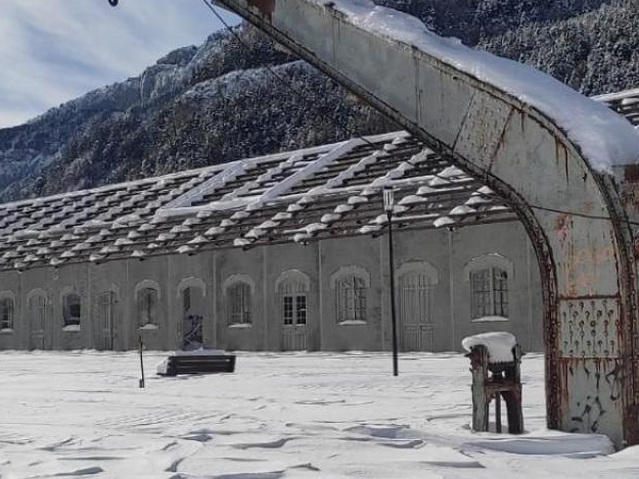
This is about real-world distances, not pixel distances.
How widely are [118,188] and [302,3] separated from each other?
29.7 m

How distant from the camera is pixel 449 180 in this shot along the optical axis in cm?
2295

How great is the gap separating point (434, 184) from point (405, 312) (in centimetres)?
319

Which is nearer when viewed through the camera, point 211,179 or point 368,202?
point 368,202

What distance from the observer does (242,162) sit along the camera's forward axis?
112 feet

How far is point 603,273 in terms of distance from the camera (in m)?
7.05

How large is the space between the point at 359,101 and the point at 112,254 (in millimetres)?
21398

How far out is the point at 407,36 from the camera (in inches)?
321

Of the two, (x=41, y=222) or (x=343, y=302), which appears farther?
(x=41, y=222)

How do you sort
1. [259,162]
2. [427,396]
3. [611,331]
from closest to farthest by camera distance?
[611,331], [427,396], [259,162]

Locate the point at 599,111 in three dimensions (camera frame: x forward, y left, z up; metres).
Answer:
(7.34, -2.12, 0.97)

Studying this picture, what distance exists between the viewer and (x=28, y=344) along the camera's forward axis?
33371 millimetres

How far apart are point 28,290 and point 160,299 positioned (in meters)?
6.93

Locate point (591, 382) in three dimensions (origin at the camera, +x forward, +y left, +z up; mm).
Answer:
(7090, -1993, -1048)

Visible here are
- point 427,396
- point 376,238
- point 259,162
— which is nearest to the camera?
point 427,396

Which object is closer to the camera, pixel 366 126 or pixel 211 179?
pixel 211 179

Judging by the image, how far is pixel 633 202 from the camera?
692 centimetres

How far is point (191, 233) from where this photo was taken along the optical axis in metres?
28.1

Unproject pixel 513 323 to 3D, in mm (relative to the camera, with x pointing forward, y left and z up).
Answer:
(21602, -4327, -1863)

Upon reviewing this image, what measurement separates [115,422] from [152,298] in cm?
2058

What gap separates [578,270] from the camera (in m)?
7.21

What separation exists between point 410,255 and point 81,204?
718 inches

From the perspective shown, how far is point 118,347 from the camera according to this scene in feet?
98.7
